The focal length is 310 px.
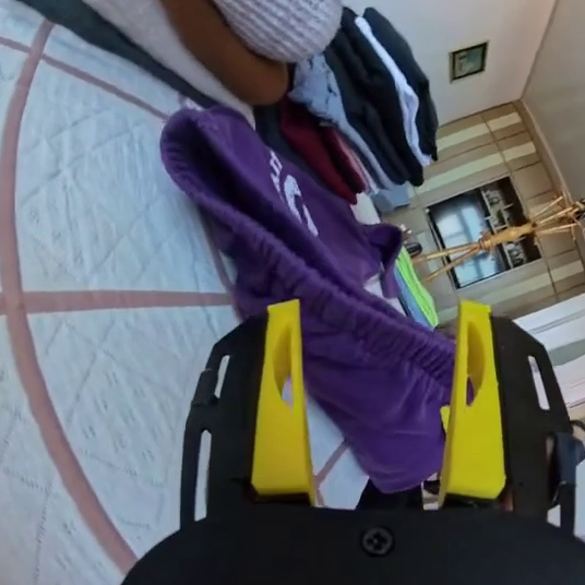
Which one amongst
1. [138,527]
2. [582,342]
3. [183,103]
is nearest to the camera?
[138,527]

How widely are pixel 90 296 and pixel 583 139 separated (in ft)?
15.432

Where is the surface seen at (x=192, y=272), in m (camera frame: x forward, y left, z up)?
(0.301, 0.100, 0.020)

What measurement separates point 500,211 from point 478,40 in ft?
8.631

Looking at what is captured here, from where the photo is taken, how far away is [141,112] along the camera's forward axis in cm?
29.4

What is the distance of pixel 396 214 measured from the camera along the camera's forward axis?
4.682m

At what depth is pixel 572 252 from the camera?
3.407 metres

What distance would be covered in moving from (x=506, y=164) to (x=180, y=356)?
5342 mm

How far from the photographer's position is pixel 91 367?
0.592ft

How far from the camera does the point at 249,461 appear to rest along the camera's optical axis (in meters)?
0.069

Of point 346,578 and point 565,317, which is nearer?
point 346,578

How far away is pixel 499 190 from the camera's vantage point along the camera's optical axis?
3944 mm

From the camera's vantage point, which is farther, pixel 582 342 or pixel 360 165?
pixel 582 342

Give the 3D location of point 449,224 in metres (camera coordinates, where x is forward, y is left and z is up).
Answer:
(4.392, -2.463, 1.132)

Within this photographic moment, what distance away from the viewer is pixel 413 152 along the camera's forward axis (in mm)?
643

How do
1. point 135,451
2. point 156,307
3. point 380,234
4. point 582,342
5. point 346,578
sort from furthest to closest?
1. point 582,342
2. point 380,234
3. point 156,307
4. point 135,451
5. point 346,578

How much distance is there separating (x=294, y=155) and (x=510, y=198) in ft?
15.879

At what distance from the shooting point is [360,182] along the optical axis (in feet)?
2.487

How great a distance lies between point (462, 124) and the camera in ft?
13.397

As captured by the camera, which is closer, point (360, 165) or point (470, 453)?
point (470, 453)

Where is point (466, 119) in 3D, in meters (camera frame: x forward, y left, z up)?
(4.036, -2.714, 2.941)

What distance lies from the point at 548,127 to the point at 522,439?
5.304 m
